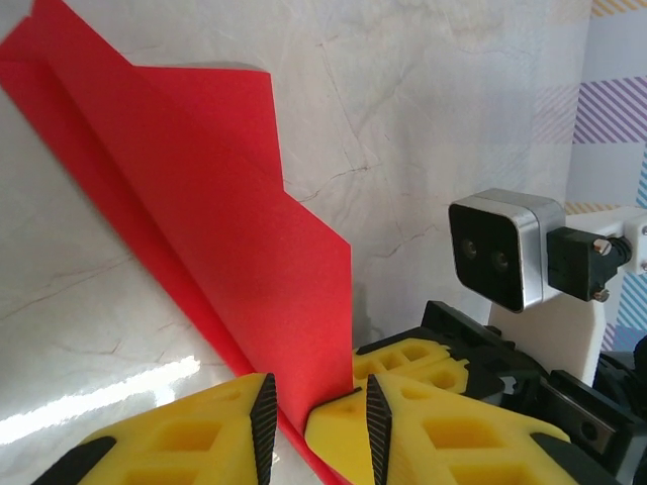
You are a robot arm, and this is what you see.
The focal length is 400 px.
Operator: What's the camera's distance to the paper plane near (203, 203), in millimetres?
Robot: 114 millimetres
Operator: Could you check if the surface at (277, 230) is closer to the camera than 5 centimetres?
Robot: No
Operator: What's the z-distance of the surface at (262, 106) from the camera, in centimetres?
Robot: 13.4 centimetres
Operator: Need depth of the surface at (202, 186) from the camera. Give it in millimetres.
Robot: 112 millimetres
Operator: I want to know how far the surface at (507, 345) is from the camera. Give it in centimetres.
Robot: 17.4 centimetres
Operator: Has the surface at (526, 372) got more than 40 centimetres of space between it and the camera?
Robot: No
